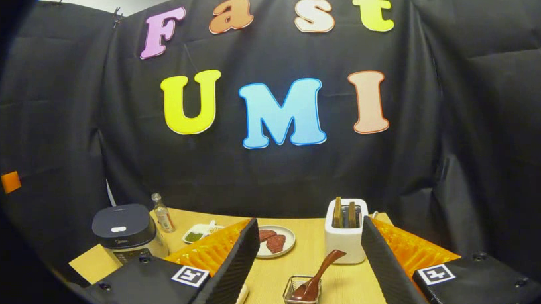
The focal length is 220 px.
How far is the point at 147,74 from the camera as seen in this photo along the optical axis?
878 millimetres

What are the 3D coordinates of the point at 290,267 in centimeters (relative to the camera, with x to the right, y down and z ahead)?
(3.9, 39.7, 54.6)

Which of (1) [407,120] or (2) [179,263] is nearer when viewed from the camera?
(2) [179,263]

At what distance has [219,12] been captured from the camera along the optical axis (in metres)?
0.79

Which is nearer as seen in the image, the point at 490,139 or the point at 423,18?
the point at 490,139

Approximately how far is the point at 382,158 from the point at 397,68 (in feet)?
1.56

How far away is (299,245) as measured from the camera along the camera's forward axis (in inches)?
25.79

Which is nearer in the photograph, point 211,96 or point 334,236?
point 334,236

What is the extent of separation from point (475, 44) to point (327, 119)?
2.346 ft

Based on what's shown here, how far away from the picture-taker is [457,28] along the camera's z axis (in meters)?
0.44

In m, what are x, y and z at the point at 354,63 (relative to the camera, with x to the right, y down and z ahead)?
(0.345, -0.427, 0.771)

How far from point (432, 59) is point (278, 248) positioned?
1.11 m

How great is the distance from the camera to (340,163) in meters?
0.85

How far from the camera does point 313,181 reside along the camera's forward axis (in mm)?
879

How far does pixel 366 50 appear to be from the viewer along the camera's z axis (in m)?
0.75

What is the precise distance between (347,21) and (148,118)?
3.527 ft

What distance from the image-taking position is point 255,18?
0.78 metres
